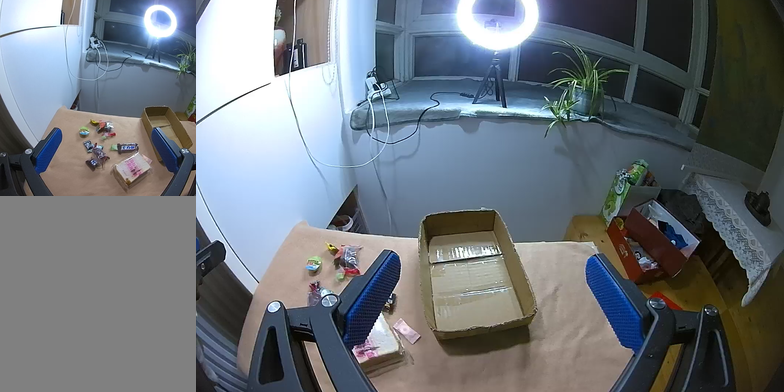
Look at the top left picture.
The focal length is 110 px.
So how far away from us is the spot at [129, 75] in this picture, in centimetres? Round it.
79 centimetres

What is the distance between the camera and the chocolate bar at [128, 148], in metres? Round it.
0.35 metres

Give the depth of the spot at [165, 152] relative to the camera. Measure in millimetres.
68 millimetres

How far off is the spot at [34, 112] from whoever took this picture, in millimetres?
328 millimetres

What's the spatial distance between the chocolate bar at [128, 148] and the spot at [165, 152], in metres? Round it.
0.32 metres

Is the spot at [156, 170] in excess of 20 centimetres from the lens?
yes

